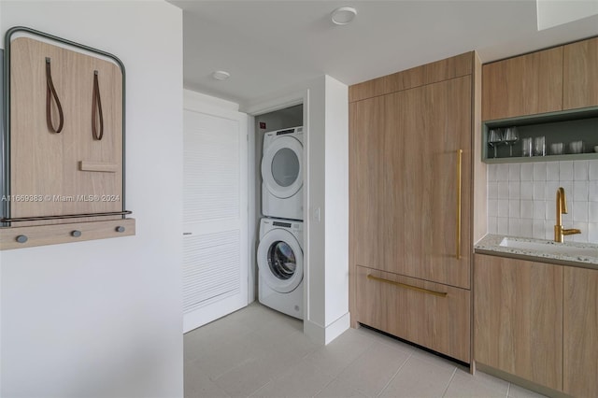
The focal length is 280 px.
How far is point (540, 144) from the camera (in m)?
1.947
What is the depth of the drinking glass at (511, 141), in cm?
202.5
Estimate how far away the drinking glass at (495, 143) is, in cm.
206.6
